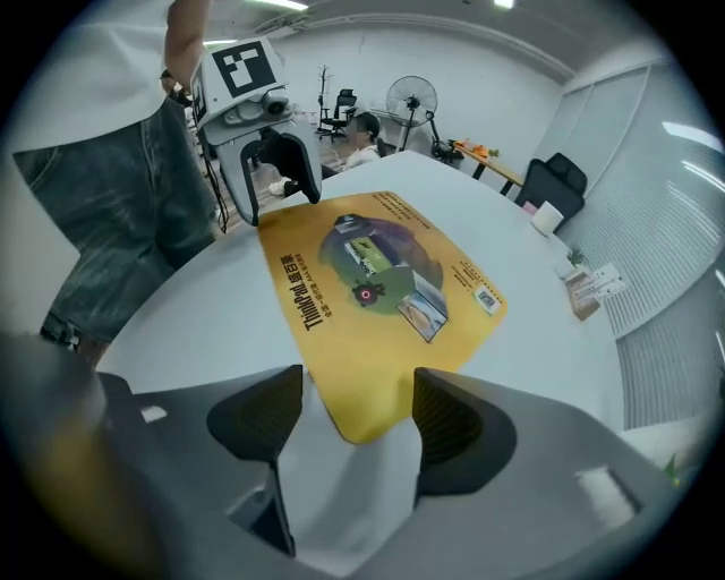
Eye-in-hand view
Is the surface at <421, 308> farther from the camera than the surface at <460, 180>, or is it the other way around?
the surface at <460, 180>

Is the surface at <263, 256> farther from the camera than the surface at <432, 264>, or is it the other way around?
the surface at <432, 264>

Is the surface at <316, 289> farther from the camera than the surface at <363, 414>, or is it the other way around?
the surface at <316, 289>

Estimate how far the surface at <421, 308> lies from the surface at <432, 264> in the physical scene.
2.7 inches

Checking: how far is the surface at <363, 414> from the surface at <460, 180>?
25.3 inches

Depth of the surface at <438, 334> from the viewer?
6.0 inches

